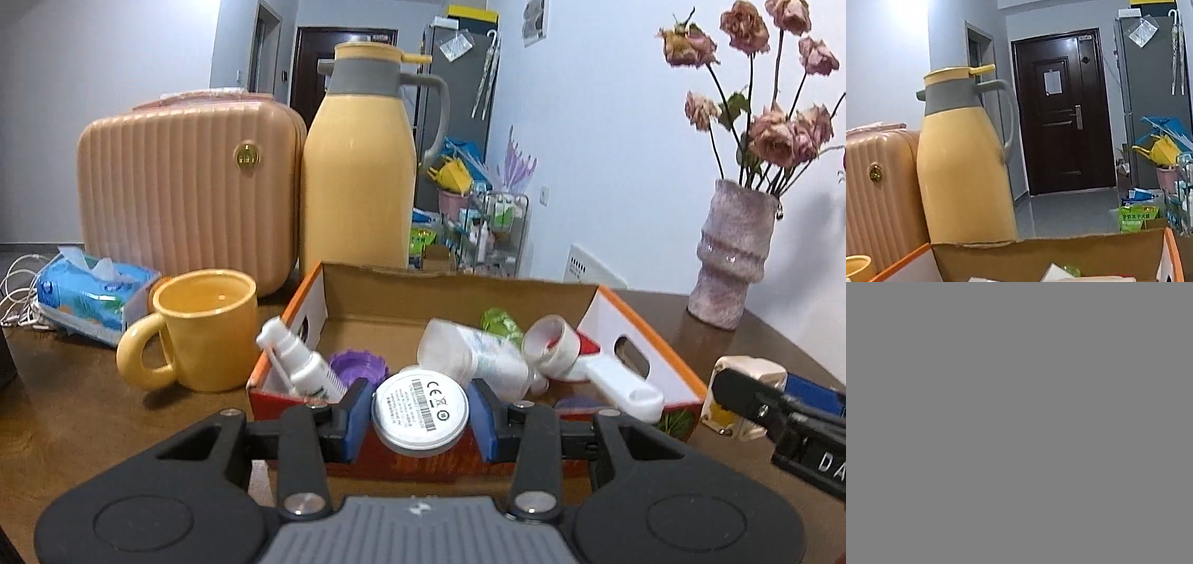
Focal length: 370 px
Estimate how far from the lens the surface at <906, 229> is. Measure in cm. No need to be exact. Tell me briefly.
=> The depth of the surface at <906, 229> is 54 centimetres.
Estimate how far from the lens the surface at <1050, 106> is. Measure in cm. No need to be exact. Tell me briefly.
=> The depth of the surface at <1050, 106> is 476 centimetres.
Estimate how far from the lens the surface at <1088, 281> is. Measure in cm. No need to be exact. Tell me briefly.
=> The depth of the surface at <1088, 281> is 13 centimetres.
Estimate how far from the lens the surface at <936, 193> is. Measure in cm. No need to be exact. Tell me briefly.
=> The depth of the surface at <936, 193> is 52 centimetres.
Estimate how far from the lens the surface at <889, 149> is. Measure in cm. No need to be exact. Tell me briefly.
=> The depth of the surface at <889, 149> is 53 centimetres.
Estimate how far from the lens the surface at <1046, 138> is. Measure in cm. No need to be exact. Tell me briefly.
=> The depth of the surface at <1046, 138> is 478 centimetres.
Along the viewing direction, how far away is the surface at <1082, 170>? Measure in cm. No need to be exact. Tell me briefly.
=> The depth of the surface at <1082, 170> is 464 centimetres.
